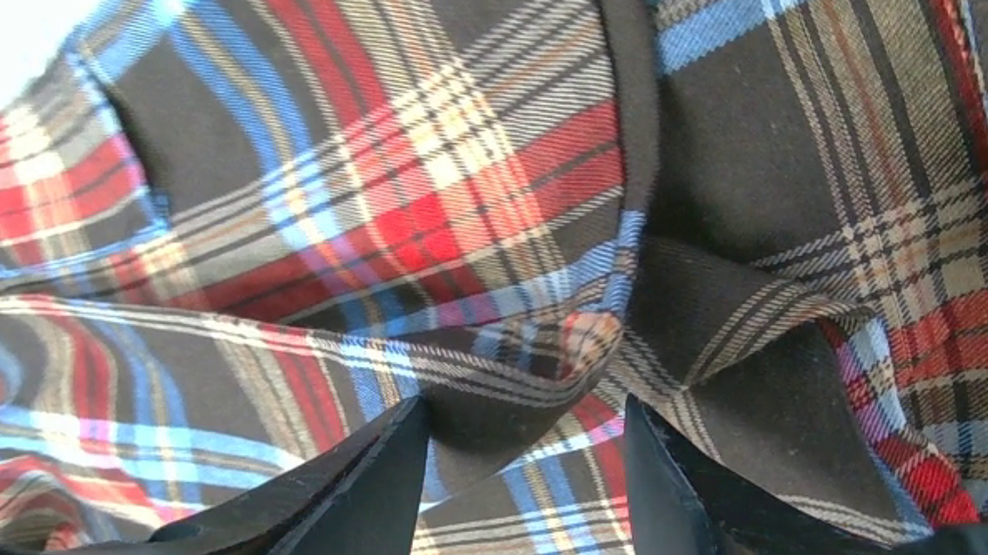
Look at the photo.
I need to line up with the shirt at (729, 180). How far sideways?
right: 4.2 cm
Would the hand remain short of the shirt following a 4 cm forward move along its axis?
no
